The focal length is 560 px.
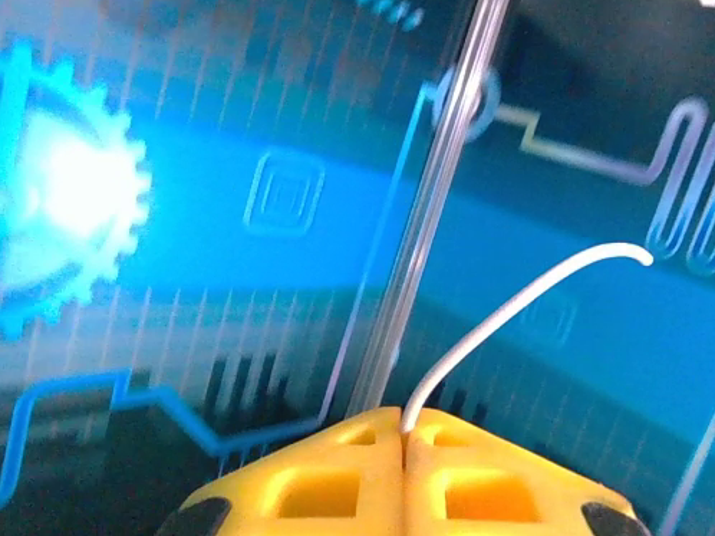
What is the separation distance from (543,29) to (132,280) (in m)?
0.67

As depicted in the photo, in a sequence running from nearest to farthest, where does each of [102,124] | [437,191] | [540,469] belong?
1. [540,469]
2. [102,124]
3. [437,191]

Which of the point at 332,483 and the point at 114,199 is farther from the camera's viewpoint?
the point at 114,199

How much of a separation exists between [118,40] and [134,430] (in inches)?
18.41

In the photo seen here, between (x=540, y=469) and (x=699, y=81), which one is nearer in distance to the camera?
(x=540, y=469)

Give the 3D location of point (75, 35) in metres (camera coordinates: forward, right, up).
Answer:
(0.522, -0.262, 0.216)

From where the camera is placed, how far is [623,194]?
2.382ft

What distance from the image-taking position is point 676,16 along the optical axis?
67.8cm

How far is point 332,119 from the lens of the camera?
0.76 m

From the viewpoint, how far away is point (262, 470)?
0.07 m

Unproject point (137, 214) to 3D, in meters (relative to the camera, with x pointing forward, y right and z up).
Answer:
(0.631, -0.243, 0.059)

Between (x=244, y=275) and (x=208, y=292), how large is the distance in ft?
0.17

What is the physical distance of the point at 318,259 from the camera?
0.84 metres

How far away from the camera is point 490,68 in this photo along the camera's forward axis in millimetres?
867

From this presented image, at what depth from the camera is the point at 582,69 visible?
0.77 m

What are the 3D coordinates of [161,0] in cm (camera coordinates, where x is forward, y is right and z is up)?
(55.8, -19.7, 26.9)

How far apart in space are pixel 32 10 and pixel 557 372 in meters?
0.75

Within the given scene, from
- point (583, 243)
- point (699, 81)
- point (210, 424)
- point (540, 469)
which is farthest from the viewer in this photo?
point (210, 424)

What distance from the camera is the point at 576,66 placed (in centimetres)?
77.0

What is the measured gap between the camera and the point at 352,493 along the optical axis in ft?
0.24

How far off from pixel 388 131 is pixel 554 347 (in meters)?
0.40

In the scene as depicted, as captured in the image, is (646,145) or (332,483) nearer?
(332,483)

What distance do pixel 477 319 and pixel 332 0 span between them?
0.51 meters
